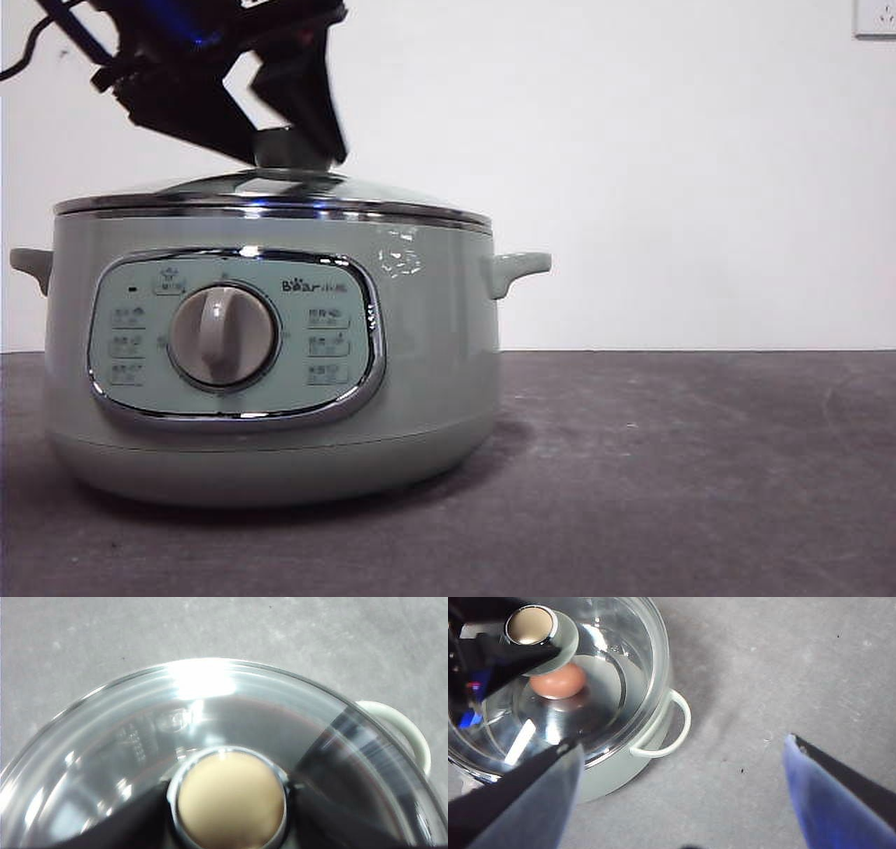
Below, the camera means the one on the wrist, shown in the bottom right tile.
The range from the camera to the reddish-brown egg near <557, 682> is 44.3 centimetres.
The lateral move that lines the hand up with the reddish-brown egg near <557, 682> is 13.8 centimetres left.
The pot near <658, 737> has a depth from the camera of 42.6 centimetres.
